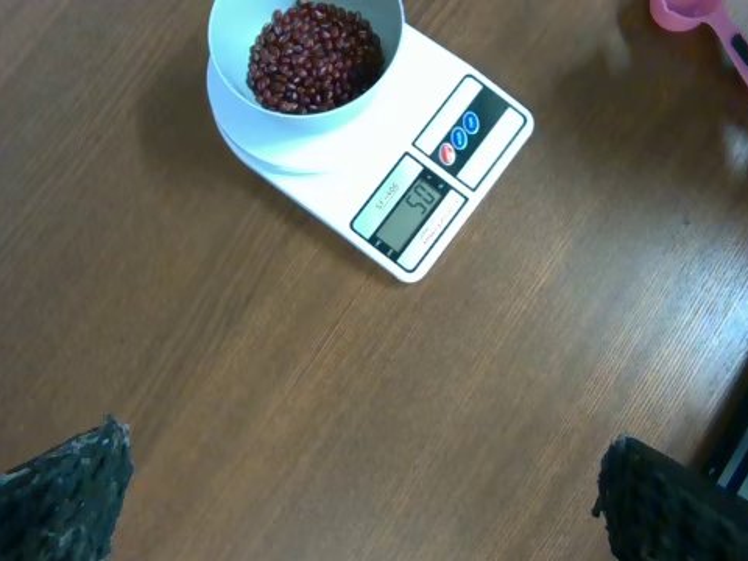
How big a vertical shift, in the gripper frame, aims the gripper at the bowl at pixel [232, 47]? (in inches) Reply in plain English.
In the wrist camera image, the vertical offset of the bowl at pixel [232, 47] from the gripper's pointing line is 2.5 inches up.
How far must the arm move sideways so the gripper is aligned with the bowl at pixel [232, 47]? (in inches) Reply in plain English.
The left-right offset of the bowl at pixel [232, 47] with respect to the end effector is 3.6 inches left.
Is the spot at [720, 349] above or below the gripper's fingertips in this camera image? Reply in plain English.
In the camera image, the spot at [720, 349] is above the gripper's fingertips.
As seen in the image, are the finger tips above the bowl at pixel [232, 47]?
No.
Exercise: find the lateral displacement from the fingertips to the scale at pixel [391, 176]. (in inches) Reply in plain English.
The TCP must translate sideways to align with the scale, by 0.5 inches right.
